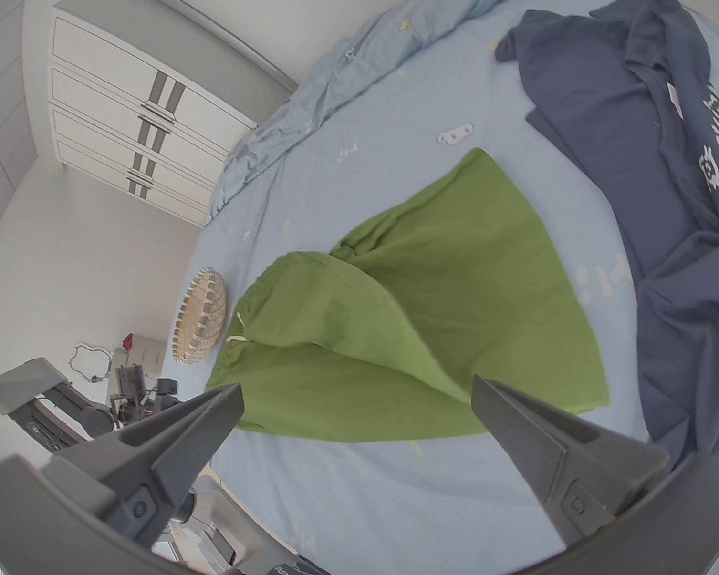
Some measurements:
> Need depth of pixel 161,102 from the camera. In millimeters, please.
911 mm
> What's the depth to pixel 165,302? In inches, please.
110.9 in
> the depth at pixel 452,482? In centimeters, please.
17.6 cm
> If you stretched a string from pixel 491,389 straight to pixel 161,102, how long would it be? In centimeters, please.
178.6 cm
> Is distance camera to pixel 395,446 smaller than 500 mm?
Yes
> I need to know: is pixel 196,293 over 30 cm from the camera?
Yes
